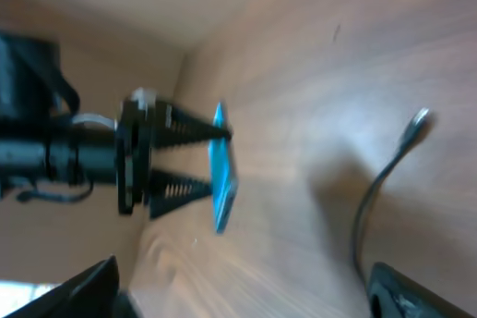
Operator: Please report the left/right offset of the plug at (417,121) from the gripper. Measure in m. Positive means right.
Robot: 0.161
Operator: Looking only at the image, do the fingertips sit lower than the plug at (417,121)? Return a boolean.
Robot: true
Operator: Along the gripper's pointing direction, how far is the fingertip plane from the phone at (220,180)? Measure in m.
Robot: 0.165
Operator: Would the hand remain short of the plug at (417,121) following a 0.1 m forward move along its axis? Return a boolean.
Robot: true
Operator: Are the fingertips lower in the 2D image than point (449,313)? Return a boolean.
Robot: false
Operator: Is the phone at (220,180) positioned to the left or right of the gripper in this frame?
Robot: left
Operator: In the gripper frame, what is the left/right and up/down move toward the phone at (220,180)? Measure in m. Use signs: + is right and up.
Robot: -0.021, -0.052
